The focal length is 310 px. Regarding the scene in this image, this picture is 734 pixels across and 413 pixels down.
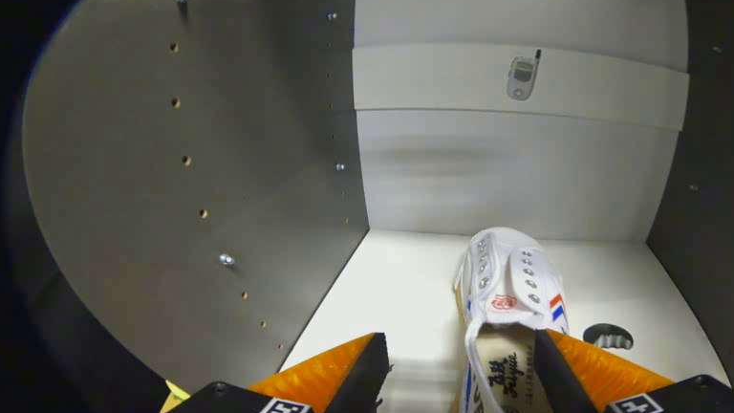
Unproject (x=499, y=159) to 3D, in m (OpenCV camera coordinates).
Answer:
(0.129, -0.055, 0.287)

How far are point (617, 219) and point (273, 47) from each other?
0.383 meters

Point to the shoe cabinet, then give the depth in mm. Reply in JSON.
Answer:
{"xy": [226, 136], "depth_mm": 165}

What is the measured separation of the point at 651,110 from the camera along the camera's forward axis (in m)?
0.195

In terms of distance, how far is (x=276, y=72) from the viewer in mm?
192

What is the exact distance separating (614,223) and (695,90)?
0.200 m

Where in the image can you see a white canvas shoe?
[509, 308]

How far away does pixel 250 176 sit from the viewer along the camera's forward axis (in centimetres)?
19.0

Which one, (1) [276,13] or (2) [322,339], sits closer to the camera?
(1) [276,13]

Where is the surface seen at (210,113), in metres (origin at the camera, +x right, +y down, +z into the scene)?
(-0.089, -0.055, 0.148)

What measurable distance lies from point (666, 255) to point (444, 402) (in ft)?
0.932

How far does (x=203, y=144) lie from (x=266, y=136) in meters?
0.057

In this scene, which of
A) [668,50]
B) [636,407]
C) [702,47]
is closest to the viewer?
[636,407]

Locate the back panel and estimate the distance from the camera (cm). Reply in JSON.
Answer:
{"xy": [514, 176], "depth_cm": 29.0}

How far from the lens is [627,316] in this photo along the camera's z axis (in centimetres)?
18.3

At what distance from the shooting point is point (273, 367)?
0.198 m

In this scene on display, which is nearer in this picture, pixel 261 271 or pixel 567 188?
pixel 261 271

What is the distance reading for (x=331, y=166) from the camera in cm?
28.9

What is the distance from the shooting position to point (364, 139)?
12.95 inches

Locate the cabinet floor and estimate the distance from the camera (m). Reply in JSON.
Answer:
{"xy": [399, 300], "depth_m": 0.267}

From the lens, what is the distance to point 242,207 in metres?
0.185
